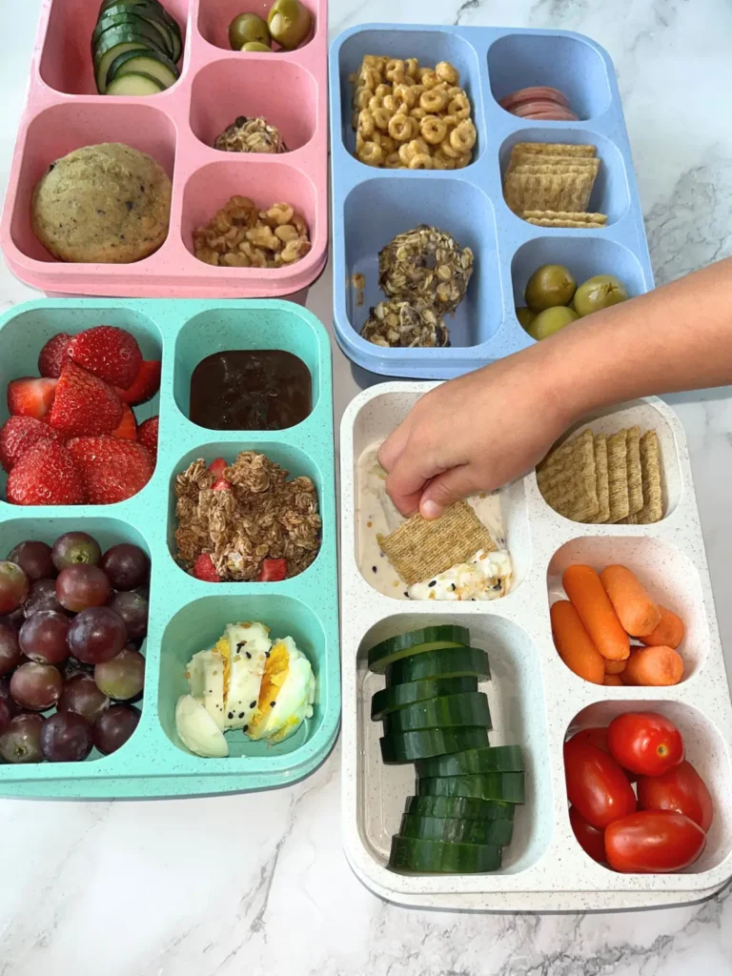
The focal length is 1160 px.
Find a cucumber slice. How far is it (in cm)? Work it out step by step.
Pixel: (442, 857)
Opposite edges: (390, 854), (499, 860)
Size in pixels = √((499 - 390)² + (860 - 854)²) = 109 px
Physical size ≈ 4.4 cm
Distance from the camera = focal length × physical size / size in pixels = 1160 × 4.4 / 109 = 46.8 cm
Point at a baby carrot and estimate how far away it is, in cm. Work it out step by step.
Pixel: (596, 612)
Opposite edges: (571, 566), (621, 660)
Size in pixels = √((621 - 571)² + (660 - 566)²) = 106 px
Physical size ≈ 4.7 cm
Distance from the camera = focal length × physical size / size in pixels = 1160 × 4.7 / 106 = 51.4 cm
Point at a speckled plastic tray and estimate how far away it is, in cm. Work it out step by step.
Pixel: (479, 188)
Opposite edges: (385, 375), (559, 32)
Size in pixels = √((559 - 385)² + (375 - 32)²) = 385 px
Physical size ≈ 20.1 cm
Distance from the camera = focal length × physical size / size in pixels = 1160 × 20.1 / 385 = 60.6 cm
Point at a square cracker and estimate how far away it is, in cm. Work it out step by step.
Pixel: (436, 542)
Opposite edges: (389, 559), (484, 526)
Size in pixels = √((484 - 389)² + (559 - 526)²) = 101 px
Physical size ≈ 4.6 cm
Distance from the camera = focal length × physical size / size in pixels = 1160 × 4.6 / 101 = 52.8 cm
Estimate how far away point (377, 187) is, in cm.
59.5
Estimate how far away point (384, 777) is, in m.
0.510
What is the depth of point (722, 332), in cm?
40.4
